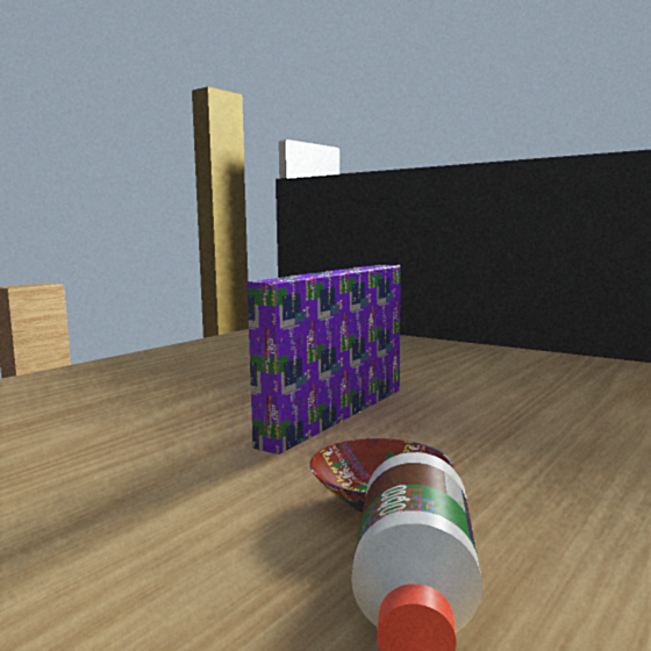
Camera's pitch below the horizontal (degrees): 9
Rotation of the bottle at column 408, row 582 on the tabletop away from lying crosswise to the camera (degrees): 82
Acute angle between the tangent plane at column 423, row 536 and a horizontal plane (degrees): 34
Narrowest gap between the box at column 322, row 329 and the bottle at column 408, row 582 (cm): 15
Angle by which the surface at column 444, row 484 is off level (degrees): 31
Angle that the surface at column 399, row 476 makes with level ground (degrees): 18
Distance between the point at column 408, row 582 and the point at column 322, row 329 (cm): 31
